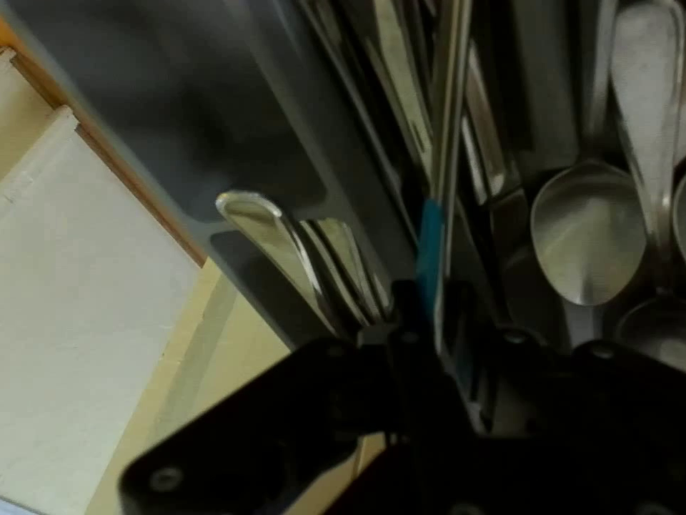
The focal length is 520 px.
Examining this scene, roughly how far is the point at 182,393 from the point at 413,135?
1.697 feet

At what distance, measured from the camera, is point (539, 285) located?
0.226m

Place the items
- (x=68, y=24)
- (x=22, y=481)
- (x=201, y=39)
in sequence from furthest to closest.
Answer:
(x=22, y=481), (x=201, y=39), (x=68, y=24)

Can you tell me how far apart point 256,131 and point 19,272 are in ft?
4.473

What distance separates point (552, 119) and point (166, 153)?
0.420 ft

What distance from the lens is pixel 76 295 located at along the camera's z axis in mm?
1466

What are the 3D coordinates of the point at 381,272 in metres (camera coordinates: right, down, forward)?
(0.015, 0.006, 0.199)

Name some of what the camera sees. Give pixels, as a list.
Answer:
- slim utensil [429, 250]

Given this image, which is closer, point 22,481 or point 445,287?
point 445,287

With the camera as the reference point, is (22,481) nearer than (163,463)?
No

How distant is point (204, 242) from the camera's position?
0.204 meters

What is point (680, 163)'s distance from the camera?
6.82 inches

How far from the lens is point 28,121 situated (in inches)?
54.76

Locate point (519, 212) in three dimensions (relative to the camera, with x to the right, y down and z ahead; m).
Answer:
(0.065, -0.017, 0.195)

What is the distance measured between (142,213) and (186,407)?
123.5cm

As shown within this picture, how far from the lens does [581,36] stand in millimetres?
149

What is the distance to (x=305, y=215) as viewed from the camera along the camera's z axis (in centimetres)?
18.0

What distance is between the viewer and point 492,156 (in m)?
0.171
